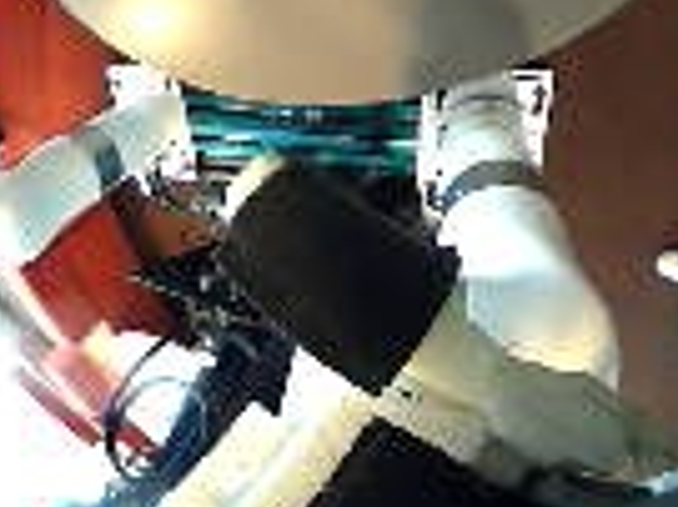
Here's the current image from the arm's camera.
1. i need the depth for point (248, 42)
Point (248, 42) sits about 32.4cm away.
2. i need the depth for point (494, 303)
Point (494, 303) sits about 20.2cm away.
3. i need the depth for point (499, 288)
Point (499, 288) sits about 20.8cm away.
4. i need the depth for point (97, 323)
Point (97, 323) sits about 171.4cm away.
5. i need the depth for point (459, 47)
Point (459, 47) sits about 28.6cm away.
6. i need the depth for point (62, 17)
Point (62, 17) sits about 75.5cm away.
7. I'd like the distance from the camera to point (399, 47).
29.8cm from the camera.
